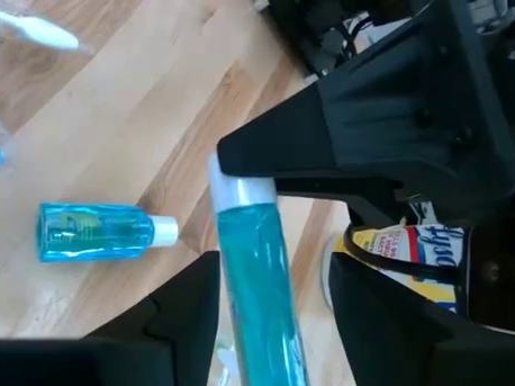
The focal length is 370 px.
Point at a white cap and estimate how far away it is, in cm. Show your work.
Pixel: (164, 223)
Edge pixels: (163, 216), (165, 245)
Apparent span = sqrt((165 - 163)^2 + (245 - 216)^2) = 29 px
True span: about 2.1 cm
Depth = focal length * true span / apparent span = 370 * 2.1 / 29 = 26.8 cm
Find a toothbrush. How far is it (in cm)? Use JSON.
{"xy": [36, 28], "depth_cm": 21.0}
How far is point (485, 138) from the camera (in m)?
0.093
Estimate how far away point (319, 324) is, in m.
0.406
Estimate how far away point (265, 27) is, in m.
0.410
